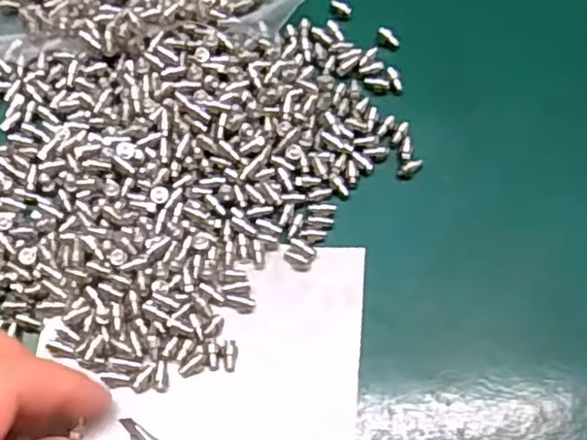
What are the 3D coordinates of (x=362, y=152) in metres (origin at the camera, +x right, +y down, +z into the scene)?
(0.025, -0.025, 0.269)

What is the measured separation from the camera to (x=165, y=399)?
0.220 metres

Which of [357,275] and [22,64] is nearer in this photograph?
[357,275]

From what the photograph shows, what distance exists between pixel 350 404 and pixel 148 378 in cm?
6.8

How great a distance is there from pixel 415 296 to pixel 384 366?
0.030 meters

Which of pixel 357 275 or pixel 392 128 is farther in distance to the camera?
pixel 392 128

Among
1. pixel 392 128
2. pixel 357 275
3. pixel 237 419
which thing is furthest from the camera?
pixel 392 128

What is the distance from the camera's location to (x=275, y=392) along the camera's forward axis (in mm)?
223

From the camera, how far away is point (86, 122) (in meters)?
0.267

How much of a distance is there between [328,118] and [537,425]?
0.132 m

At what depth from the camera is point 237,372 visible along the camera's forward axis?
22.5 centimetres

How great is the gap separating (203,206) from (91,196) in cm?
4.1

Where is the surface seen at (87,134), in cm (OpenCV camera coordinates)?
(-7.9, -3.2, 26.4)

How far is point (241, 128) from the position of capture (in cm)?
26.5

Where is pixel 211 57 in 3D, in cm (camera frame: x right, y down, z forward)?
(-3.3, -6.3, 28.1)

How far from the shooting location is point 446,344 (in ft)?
0.787

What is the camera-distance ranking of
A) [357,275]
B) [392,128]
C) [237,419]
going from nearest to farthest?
1. [237,419]
2. [357,275]
3. [392,128]

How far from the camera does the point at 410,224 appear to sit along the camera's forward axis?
0.263m

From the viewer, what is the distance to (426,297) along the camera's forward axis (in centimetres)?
25.0

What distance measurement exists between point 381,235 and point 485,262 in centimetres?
3.8

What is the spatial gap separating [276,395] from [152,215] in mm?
80

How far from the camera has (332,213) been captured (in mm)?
257

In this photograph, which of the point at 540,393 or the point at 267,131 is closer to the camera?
the point at 540,393
